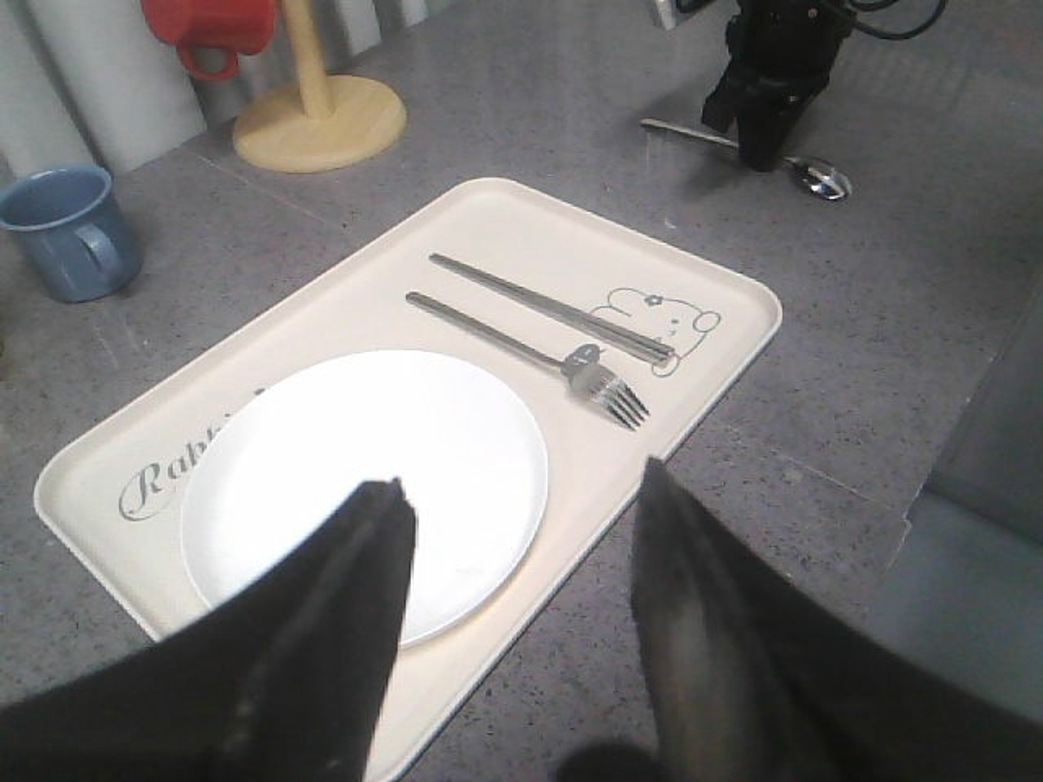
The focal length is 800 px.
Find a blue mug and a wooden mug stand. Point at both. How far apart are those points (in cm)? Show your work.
Blue mug: pixel (66, 228), depth ≈ 50.7 cm
Wooden mug stand: pixel (318, 123), depth ≈ 69.1 cm
Gap in the image plane ≈ 16.4 cm
Depth gap = 69.1 − 50.7 = 18.4 cm
Distance = √(gap in the image plane² + depth gap²) = √(16.4² + 18.4²) = 24.6 cm
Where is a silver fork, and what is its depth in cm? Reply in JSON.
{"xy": [522, 341], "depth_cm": 49.8}
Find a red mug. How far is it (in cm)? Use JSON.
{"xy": [204, 25], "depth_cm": 56.6}
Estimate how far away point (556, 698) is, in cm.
34.4
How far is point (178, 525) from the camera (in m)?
0.387
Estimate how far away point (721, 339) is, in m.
0.488
